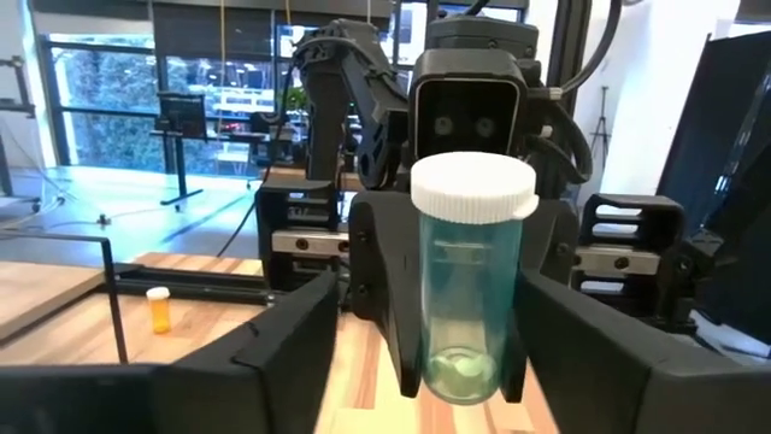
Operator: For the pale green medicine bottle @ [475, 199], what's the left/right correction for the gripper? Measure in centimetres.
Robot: 0.6 cm to the right
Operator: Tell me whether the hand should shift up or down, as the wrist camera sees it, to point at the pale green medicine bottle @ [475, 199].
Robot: up
